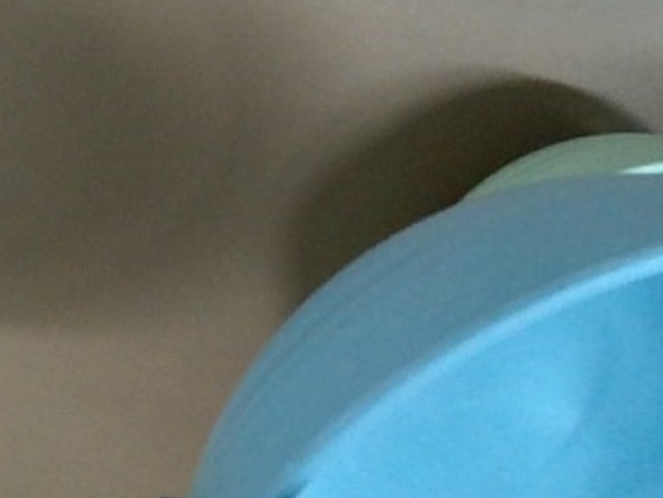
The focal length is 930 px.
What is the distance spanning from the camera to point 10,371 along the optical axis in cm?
30.6

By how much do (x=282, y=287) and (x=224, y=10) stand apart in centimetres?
9.8

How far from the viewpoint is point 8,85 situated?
0.250 metres

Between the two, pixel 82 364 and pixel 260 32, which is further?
pixel 82 364

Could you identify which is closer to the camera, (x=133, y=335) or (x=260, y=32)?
(x=260, y=32)

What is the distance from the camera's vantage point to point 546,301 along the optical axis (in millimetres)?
100

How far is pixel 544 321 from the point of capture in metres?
0.176

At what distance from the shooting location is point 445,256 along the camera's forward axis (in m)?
0.116

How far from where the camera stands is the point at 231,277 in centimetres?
30.5

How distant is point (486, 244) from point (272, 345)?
36mm

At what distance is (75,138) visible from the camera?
0.264 meters

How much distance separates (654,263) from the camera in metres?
0.104

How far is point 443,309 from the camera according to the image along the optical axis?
0.106m

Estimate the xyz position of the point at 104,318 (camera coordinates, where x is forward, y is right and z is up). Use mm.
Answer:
(303, -75, -23)

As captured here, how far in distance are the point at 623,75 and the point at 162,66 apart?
0.143 metres

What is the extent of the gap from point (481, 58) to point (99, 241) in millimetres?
129

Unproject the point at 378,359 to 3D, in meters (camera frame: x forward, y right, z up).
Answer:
(0.106, 0.005, -0.012)

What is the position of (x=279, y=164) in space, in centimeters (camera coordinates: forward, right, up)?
(28.5, -1.6, 2.6)

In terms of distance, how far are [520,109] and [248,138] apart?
0.085 m

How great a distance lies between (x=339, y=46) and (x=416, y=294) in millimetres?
169
